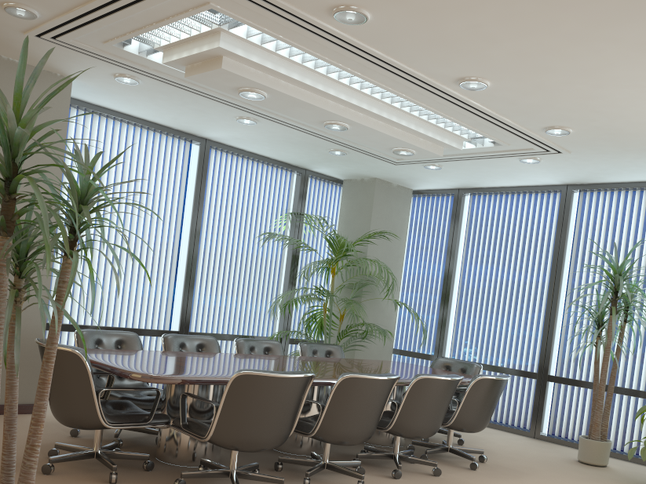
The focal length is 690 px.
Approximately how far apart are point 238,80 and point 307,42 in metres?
0.66

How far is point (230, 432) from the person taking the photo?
13.7ft

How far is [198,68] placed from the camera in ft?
17.1

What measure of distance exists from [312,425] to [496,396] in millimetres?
2042

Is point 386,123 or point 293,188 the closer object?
point 386,123

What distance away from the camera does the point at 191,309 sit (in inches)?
318

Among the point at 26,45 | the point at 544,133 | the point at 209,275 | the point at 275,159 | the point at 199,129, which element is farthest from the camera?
the point at 275,159

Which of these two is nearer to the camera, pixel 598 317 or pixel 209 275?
pixel 598 317

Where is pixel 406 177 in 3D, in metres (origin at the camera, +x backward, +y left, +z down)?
(-9.10, -1.07, -0.82)

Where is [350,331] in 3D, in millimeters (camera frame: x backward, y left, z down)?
(-8361, -334, 1087)

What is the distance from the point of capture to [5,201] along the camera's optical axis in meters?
2.31

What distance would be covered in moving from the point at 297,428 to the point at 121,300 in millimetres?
3480

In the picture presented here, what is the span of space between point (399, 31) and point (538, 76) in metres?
1.13

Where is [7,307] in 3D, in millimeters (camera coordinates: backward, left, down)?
(-2250, 1036, 213)

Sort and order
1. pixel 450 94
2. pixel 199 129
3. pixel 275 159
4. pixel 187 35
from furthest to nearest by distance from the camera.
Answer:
1. pixel 275 159
2. pixel 199 129
3. pixel 450 94
4. pixel 187 35

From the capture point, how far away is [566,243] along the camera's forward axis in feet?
27.1

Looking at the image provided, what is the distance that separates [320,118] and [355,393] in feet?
8.04

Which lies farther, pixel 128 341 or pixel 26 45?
pixel 128 341

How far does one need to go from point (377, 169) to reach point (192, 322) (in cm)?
298

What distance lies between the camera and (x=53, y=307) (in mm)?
2375

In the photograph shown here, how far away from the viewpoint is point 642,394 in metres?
7.35

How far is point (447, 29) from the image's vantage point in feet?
14.3

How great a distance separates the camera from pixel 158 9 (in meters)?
4.58
